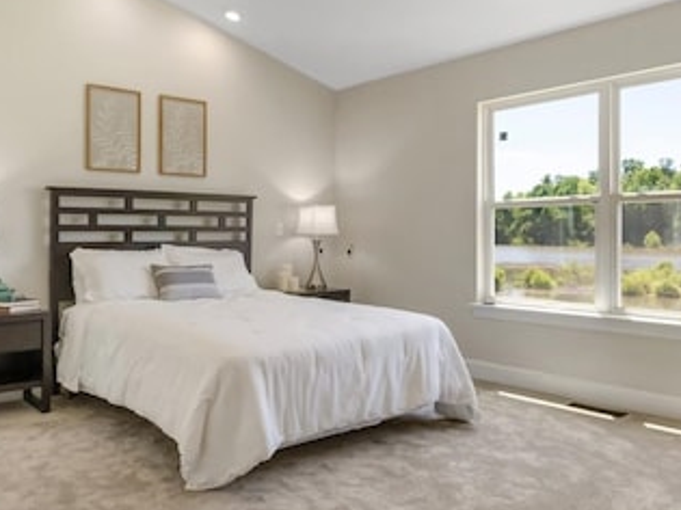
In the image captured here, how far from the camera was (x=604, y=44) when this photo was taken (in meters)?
4.20

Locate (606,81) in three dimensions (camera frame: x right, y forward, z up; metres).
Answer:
(1.76, 4.25, 1.17)

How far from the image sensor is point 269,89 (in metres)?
5.46

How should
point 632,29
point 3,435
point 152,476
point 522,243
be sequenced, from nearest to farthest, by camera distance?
point 152,476 → point 3,435 → point 632,29 → point 522,243

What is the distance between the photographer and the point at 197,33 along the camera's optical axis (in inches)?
196

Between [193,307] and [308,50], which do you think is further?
[308,50]

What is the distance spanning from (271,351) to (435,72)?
3157 mm

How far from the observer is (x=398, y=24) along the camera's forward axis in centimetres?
456

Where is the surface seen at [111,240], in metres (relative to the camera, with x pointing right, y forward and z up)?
(-1.72, 4.57, 0.11)

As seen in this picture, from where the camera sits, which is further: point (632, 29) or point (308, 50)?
point (308, 50)

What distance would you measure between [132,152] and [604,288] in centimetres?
351

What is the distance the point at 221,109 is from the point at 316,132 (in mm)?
1050

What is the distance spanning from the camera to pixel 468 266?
497cm

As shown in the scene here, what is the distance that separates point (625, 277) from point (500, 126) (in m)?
1.45

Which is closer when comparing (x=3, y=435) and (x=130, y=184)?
(x=3, y=435)

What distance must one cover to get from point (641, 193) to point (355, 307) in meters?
1.99

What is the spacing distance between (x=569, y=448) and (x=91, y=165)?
3.61m

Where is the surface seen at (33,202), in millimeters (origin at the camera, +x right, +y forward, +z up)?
(-2145, 4202, 373)

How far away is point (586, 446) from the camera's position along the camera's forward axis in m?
3.44

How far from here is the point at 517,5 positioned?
4103 millimetres

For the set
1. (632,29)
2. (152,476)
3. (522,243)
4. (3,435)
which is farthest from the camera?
(522,243)

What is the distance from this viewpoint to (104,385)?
353 cm

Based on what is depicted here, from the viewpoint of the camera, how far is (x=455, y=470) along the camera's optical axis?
3.07 metres
